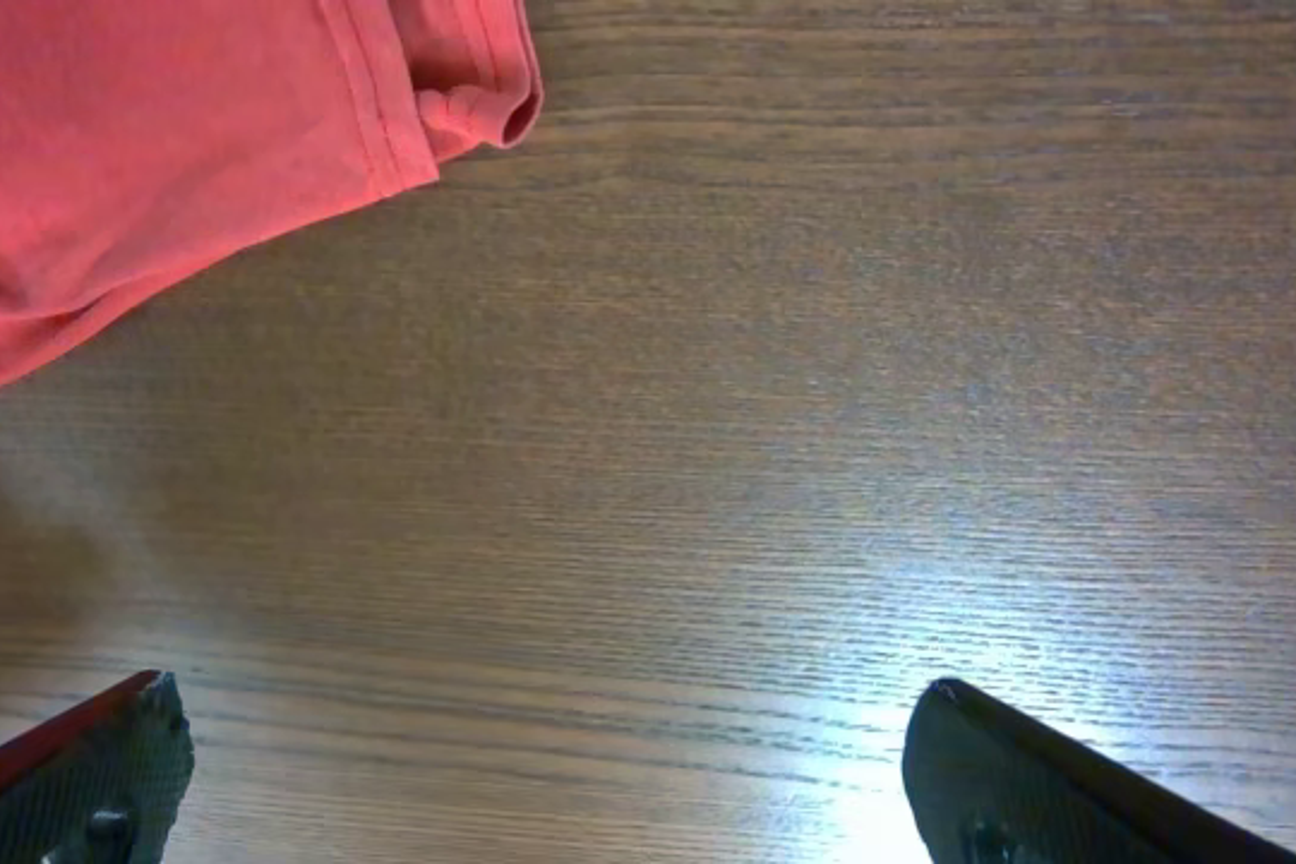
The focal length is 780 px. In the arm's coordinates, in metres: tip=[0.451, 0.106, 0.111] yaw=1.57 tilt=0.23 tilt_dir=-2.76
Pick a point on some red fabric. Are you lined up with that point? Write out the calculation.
Red fabric: pixel (51, 147)
Spot straight below the gripper: (588, 466)
Gap right in the picture ≈ -0.138 m
Gap up in the picture ≈ 0.083 m
Picture right, in the arm's axes = (cos(yaw), sin(yaw)) = (cos(1.57), sin(1.57)) = (0.001, 1.000)
Picture up, in the arm's axes = (-sin(yaw), cos(yaw)) = (-1.000, 0.001)
Move = gap right × picture right + gap up × picture up = -0.138 × (0.001, 1.000) + 0.083 × (-1.000, 0.001) = (-0.083, -0.138) m
New position = tip + move = (0.451, 0.106) + (-0.083, -0.138) = (0.368, -0.032) m
Length of the move = √((-0.083)² + (-0.138)²) = 0.161 m
Lined up (within 0.02 m)? 0.161 ≥ 0.02, so no
